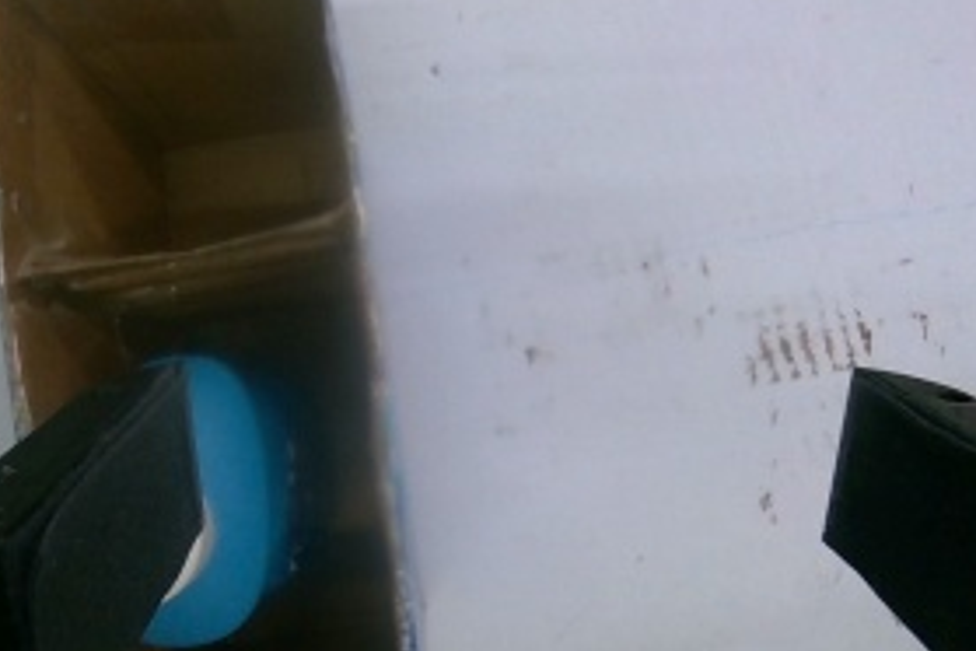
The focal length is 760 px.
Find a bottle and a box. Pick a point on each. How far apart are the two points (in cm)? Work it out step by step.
Bottle: at (229, 505), depth: about 21.1 cm
Box: at (166, 190), depth: about 36.9 cm
Difference in the image plane: about 14.1 cm
Depth difference = 36.9 - 21.1 = 15.8 cm
Straight-line distance = sqrt(difference in the image plane^2 + depth difference^2) = sqrt(14.1^2 + 15.8^2) = 21.2 cm
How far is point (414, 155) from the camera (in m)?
0.39
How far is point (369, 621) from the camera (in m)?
0.37
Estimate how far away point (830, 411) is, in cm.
39.7
